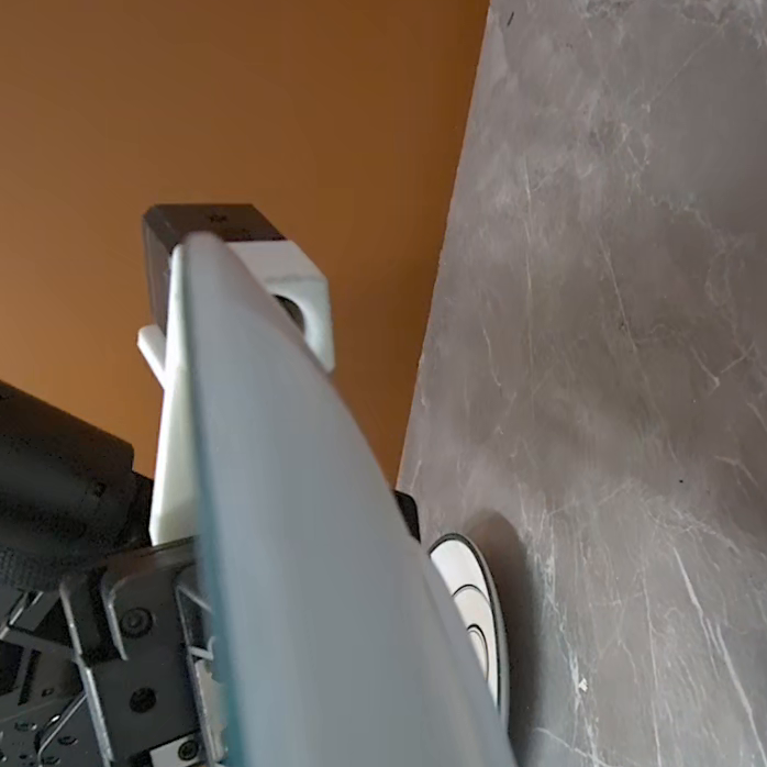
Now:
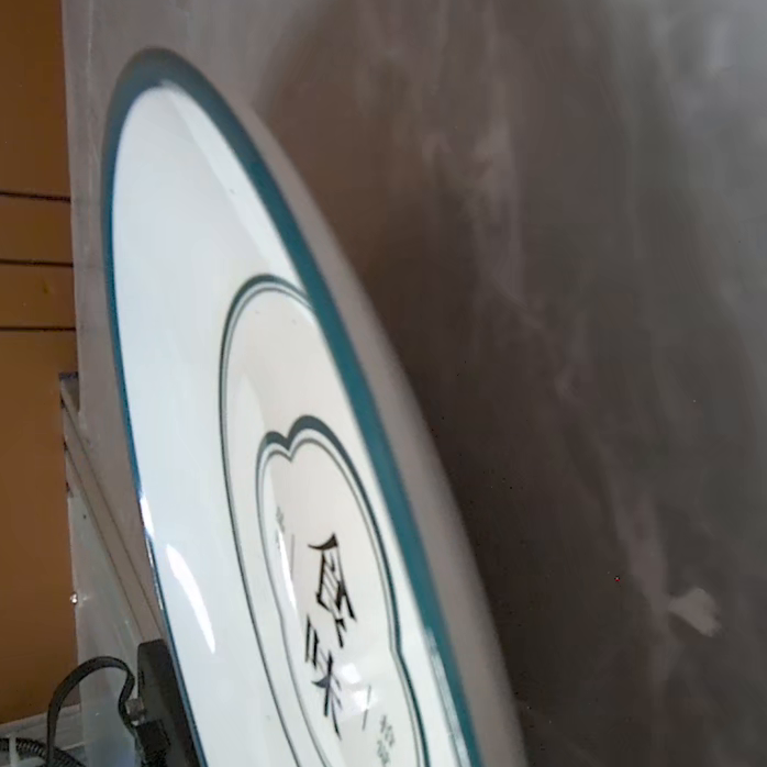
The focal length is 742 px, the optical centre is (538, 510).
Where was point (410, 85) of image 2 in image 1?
[534, 540]
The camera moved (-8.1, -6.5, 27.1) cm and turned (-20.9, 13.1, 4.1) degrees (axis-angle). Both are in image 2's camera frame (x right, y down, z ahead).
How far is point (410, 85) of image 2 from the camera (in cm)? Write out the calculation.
In image 1: (534, 540)
Lens distortion: small, but non-square pixels can throw off triangulation
Depth by eye ≈ 12.8 cm
